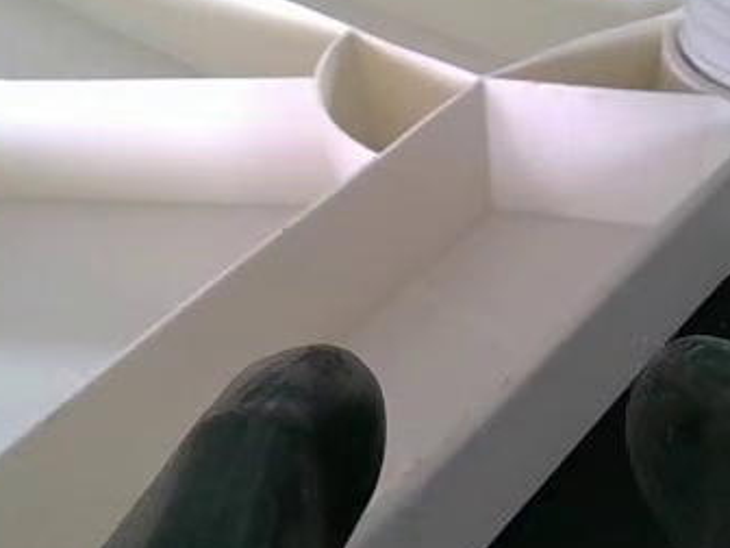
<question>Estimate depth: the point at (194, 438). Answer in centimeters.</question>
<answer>About 7.2 centimeters.</answer>
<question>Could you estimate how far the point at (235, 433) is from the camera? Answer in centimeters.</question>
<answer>About 7.1 centimeters.</answer>
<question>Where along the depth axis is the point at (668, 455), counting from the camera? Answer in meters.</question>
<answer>About 0.083 meters.</answer>
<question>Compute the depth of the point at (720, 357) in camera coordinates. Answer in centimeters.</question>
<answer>About 8.4 centimeters.</answer>
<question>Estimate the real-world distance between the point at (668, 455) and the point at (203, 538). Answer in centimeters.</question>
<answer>About 4.6 centimeters.</answer>
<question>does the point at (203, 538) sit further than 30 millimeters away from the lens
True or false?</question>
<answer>True.</answer>
